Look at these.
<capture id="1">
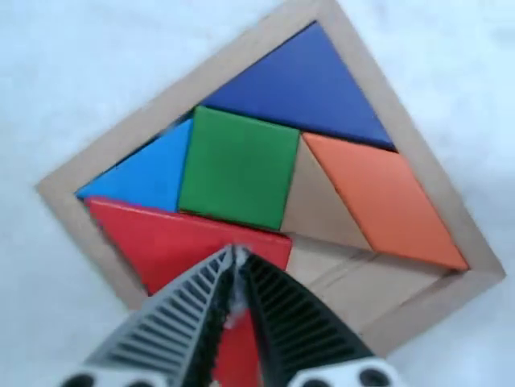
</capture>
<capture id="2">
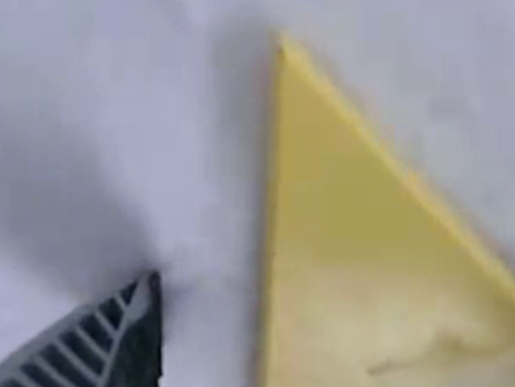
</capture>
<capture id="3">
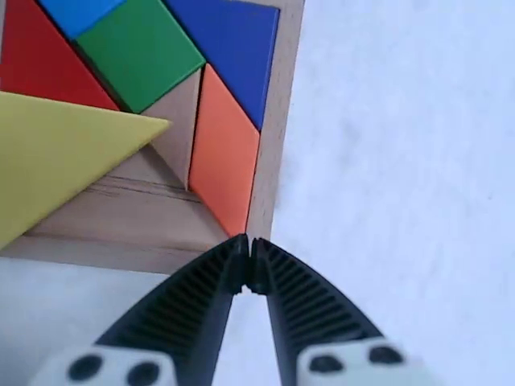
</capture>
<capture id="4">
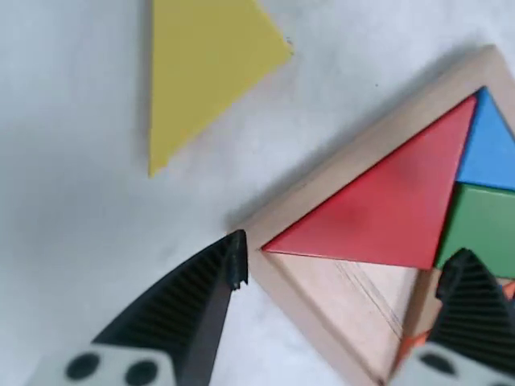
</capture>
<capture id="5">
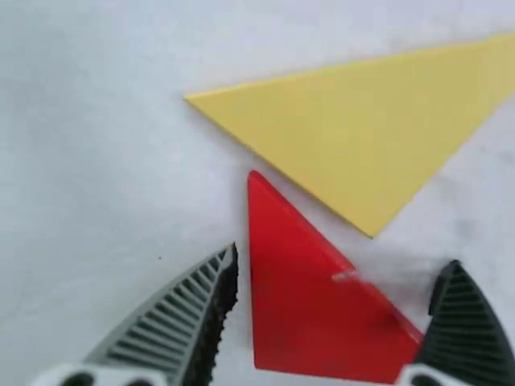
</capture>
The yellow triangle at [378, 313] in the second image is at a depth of 4.8 in.
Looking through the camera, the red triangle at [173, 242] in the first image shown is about 4.8 in away.
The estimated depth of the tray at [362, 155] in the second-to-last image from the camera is 5.5 in.
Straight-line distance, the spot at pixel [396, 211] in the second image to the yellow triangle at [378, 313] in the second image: 0.7 in.
